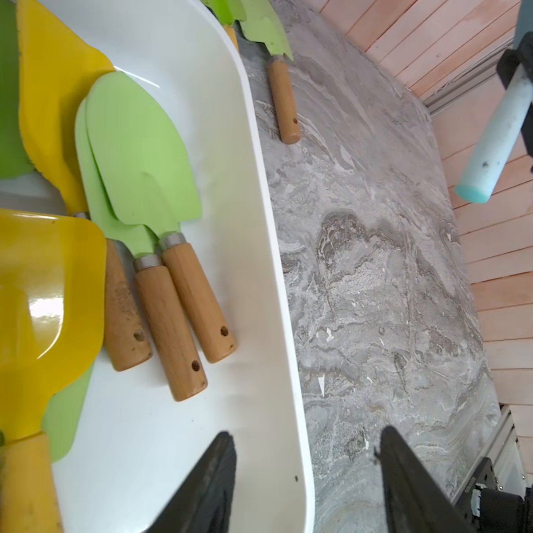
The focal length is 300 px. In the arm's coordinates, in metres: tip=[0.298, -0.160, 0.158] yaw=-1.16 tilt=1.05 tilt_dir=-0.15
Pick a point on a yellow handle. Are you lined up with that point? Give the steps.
Yellow handle: at (29, 511)
Going straight down, the gripper lands at: (158, 417)
Error right in the picture ≈ -0.056 m
Error up in the picture ≈ -0.031 m
Picture right, in the arm's axes = (cos(yaw), sin(yaw)) = (cos(-1.16), sin(-1.16)) = (0.399, -0.917)
Picture up, in the arm's axes = (-sin(yaw), cos(yaw)) = (0.917, 0.399)
Move = error right × picture right + error up × picture up = -0.056 × (0.399, -0.917) + (-0.031) × (0.917, 0.399) = (-0.051, 0.039) m
Target = tip + move = (0.298, -0.160) + (-0.051, 0.039) = (0.247, -0.121) m
Distance to move = √((-0.051)² + 0.039²) = 0.064 m
Lined up (within 0.02 m)? 0.064 ≥ 0.02, so no
